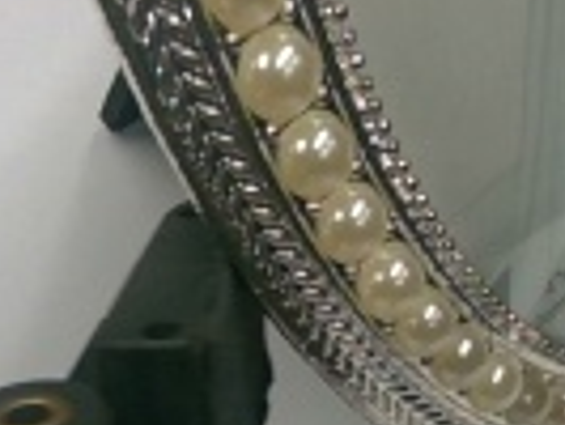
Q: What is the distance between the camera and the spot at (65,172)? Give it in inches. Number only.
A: 7.5
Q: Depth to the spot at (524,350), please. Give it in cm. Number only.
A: 10.2
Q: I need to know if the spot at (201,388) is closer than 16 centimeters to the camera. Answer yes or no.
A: yes
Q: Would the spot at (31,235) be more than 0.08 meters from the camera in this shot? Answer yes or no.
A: yes
